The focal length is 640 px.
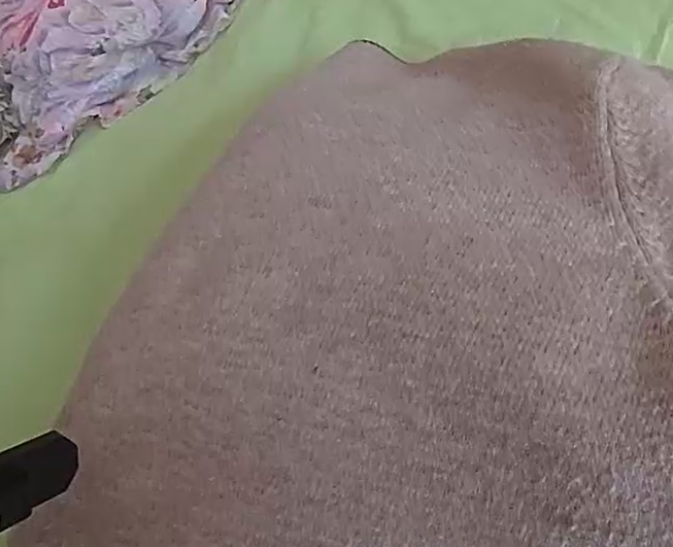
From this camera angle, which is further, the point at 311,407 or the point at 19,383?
the point at 19,383

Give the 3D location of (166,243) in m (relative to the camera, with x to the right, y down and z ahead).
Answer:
(-0.066, -0.013, 0.241)

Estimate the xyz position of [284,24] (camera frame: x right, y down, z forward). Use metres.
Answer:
(-0.051, -0.221, 0.529)

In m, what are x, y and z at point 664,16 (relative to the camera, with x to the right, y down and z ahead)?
(0.200, -0.178, 0.350)

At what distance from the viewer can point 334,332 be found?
0.614 feet

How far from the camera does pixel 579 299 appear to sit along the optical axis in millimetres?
173

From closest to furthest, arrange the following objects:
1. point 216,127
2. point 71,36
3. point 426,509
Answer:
point 426,509 → point 216,127 → point 71,36

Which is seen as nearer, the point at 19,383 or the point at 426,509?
the point at 426,509

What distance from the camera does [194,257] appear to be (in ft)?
0.75

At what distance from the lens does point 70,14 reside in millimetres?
553

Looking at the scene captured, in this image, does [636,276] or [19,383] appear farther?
[19,383]

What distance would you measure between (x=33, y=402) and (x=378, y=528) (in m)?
0.23

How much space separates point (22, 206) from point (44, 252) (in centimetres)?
10.9

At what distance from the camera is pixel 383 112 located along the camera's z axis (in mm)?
270

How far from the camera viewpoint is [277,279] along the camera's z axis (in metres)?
0.21

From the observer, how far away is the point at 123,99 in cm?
57.8

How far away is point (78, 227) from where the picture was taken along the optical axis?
1.387 feet

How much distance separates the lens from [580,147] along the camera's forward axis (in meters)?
0.22

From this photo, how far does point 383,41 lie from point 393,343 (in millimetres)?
334

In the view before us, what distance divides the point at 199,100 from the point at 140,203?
0.443 feet

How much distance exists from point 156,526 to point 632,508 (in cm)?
13.7

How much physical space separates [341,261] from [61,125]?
0.47 meters

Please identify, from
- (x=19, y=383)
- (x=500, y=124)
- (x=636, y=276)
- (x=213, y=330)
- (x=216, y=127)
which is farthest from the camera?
(x=216, y=127)
